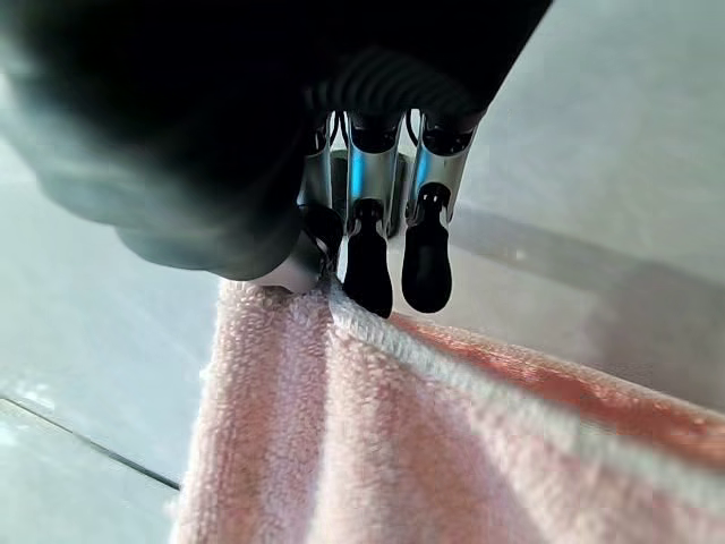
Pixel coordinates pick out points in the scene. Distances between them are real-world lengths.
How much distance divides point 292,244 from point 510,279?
19.5cm

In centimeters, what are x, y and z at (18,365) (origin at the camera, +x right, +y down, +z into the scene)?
(-29.7, 7.0, 32.3)

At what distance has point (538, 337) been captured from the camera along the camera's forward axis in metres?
0.238

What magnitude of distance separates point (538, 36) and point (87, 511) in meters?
0.498

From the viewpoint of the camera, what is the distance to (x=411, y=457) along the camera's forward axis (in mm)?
155

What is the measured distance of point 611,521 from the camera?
0.509 ft

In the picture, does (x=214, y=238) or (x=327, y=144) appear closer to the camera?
(x=214, y=238)

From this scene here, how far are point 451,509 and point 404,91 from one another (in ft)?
0.554

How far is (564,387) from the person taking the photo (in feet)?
0.543

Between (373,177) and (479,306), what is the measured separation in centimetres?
15.0

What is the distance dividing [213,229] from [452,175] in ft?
0.360

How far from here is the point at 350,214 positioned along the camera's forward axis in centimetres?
14.5

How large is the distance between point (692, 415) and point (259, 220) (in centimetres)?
21.6

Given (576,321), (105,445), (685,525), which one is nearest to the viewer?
(685,525)

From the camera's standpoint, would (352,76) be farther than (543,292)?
No

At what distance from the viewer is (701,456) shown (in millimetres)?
153

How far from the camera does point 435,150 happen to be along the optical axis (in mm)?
129

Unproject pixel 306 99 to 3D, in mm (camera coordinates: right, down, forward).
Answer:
(-8, -37, 69)

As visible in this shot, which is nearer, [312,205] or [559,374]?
[312,205]

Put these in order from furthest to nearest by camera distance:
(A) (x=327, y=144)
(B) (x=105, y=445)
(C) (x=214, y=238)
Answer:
1. (B) (x=105, y=445)
2. (A) (x=327, y=144)
3. (C) (x=214, y=238)

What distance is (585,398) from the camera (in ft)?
0.536

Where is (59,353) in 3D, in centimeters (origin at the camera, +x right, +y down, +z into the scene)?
(-24.8, 5.6, 31.0)

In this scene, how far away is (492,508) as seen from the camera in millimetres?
163
